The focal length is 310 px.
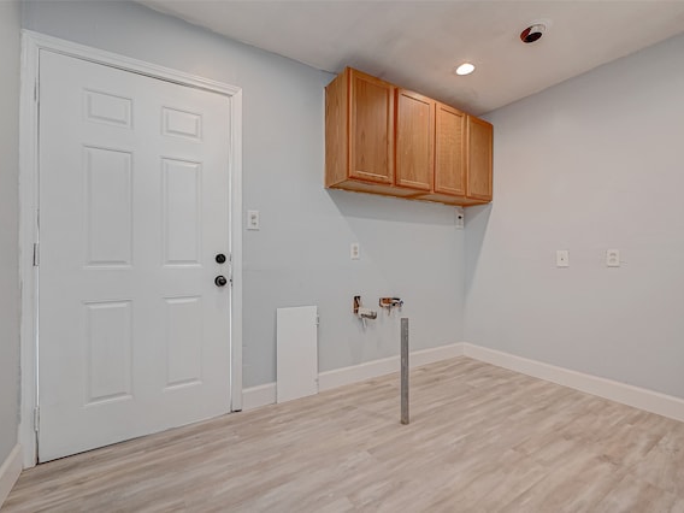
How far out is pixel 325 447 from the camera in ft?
5.55

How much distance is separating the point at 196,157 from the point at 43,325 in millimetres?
1218

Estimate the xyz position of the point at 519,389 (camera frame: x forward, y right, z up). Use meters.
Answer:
(2.47, 1.39, -1.04)

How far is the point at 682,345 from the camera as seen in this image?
6.70ft

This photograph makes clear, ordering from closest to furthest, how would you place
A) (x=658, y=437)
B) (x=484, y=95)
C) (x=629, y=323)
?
(x=658, y=437) → (x=629, y=323) → (x=484, y=95)

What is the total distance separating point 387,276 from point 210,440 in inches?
70.6

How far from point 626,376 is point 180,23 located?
3.82m

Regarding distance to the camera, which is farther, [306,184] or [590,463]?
[306,184]

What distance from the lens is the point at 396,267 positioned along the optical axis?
114 inches

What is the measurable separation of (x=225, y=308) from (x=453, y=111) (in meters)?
2.50

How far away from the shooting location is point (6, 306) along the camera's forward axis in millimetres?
1379

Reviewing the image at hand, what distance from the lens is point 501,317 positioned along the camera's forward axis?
3.03 metres

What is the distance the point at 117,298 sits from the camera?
5.72 feet

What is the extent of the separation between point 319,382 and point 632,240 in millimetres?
2488

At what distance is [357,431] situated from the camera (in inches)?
72.8

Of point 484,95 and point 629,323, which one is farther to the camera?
point 484,95

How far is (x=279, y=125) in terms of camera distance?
229cm

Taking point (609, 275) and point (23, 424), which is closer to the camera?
point (23, 424)

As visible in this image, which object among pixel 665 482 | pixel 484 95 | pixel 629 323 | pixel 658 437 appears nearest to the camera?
pixel 665 482

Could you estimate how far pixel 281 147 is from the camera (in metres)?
2.29

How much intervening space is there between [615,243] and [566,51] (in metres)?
1.42

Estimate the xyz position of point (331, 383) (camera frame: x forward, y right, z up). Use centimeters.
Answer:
(247, -8, -100)

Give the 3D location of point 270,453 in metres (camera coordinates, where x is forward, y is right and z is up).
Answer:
(1.64, -0.38, -1.04)
